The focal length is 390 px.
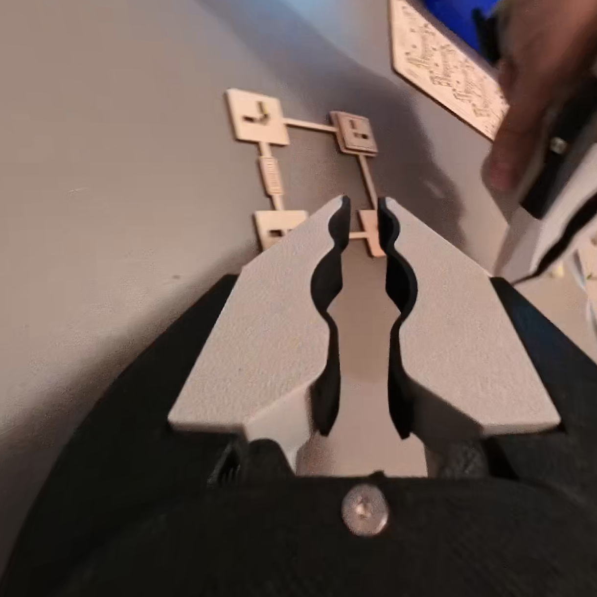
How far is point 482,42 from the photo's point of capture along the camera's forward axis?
0.609 ft

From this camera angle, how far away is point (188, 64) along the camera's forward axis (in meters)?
0.165

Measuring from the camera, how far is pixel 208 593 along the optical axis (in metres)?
0.051

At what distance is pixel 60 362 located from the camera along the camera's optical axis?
125 millimetres

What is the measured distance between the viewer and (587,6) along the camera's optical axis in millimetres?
119

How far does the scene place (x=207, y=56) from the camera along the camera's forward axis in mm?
171

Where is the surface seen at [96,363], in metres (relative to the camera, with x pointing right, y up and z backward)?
(-0.055, -0.016, -0.129)

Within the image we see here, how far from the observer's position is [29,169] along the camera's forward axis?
0.130 meters

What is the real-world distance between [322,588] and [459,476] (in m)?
0.023

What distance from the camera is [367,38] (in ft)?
0.796

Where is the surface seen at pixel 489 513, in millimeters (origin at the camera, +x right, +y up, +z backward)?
(25, -26, -51)

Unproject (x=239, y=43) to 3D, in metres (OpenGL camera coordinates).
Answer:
(-0.028, 0.126, -0.182)

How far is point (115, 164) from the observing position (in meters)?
0.142
